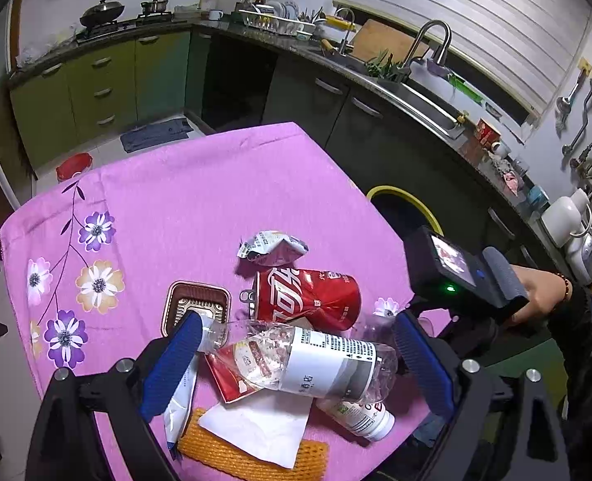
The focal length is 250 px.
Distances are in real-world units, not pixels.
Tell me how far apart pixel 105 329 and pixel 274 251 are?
228 millimetres

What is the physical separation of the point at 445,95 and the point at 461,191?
67.7 cm

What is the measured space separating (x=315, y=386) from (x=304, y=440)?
0.09 m

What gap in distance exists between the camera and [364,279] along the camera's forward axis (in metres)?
0.36

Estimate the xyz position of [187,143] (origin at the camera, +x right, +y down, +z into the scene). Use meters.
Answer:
(-0.190, -0.171, 0.392)

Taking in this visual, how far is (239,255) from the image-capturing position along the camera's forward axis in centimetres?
29.3

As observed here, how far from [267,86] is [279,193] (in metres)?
0.93

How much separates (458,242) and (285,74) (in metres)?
1.00

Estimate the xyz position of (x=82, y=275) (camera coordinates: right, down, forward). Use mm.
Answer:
(-275, 43, 238)

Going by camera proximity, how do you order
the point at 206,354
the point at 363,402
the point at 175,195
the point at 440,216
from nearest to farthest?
the point at 363,402 < the point at 206,354 < the point at 175,195 < the point at 440,216

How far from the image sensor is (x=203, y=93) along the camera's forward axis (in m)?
1.42

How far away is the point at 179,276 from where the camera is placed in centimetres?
28.3

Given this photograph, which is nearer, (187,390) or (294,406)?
(187,390)

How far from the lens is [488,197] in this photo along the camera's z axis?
0.64 m

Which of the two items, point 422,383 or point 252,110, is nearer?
point 422,383

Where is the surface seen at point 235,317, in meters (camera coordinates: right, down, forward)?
(-0.070, 0.088, 0.275)

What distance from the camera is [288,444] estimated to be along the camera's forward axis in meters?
0.17

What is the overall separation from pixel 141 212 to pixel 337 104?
835 mm

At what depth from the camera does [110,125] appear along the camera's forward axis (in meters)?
1.26

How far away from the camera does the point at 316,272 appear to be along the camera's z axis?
0.26m

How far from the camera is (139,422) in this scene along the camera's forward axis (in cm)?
4.4

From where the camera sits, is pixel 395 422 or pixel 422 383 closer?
pixel 422 383

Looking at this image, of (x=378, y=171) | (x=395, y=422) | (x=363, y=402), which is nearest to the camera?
(x=363, y=402)
